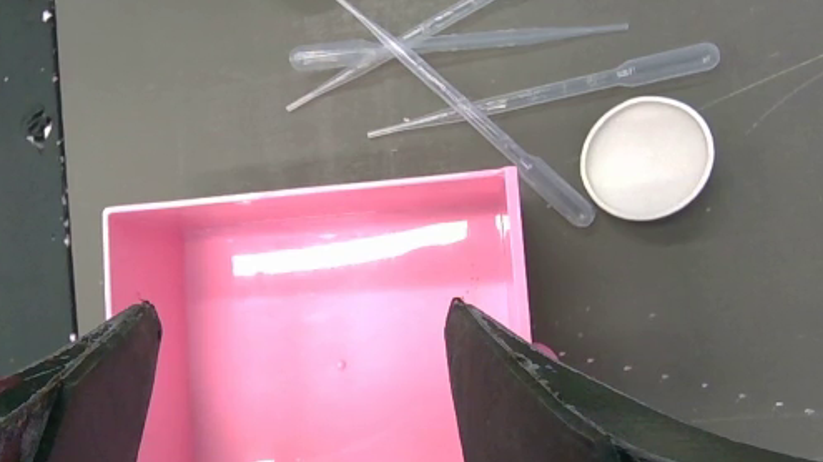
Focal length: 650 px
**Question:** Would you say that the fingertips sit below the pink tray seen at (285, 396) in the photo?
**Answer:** No

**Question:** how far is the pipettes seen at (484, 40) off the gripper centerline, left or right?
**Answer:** Right by 3.3 inches

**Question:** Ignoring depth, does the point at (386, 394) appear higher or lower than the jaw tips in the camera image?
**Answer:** Lower

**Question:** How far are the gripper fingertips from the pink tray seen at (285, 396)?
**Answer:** 7.0 inches

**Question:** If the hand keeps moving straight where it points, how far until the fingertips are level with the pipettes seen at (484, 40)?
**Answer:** 7.4 inches

